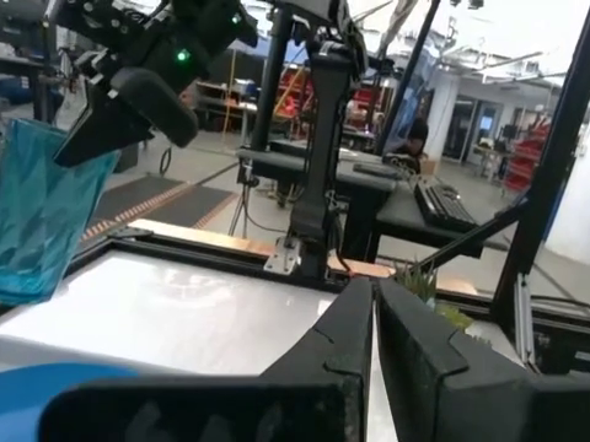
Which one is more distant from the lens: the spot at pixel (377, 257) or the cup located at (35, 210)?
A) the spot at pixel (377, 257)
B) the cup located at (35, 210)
A
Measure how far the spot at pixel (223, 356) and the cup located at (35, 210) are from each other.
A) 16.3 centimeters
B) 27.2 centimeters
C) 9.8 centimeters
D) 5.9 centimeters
B
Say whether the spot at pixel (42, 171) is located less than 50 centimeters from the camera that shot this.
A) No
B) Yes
B
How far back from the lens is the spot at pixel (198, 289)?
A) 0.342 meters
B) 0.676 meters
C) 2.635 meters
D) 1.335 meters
B
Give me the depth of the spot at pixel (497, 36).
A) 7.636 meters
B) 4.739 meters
B
